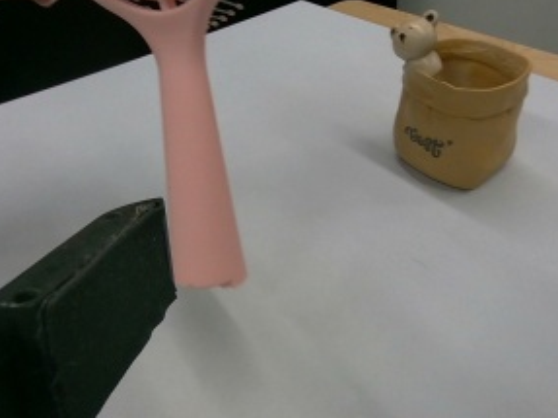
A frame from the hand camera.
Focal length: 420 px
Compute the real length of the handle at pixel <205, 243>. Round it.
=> 4 inches
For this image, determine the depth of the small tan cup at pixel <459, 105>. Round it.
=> 10 inches
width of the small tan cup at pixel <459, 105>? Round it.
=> 3 inches
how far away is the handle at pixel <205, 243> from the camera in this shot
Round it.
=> 6 inches
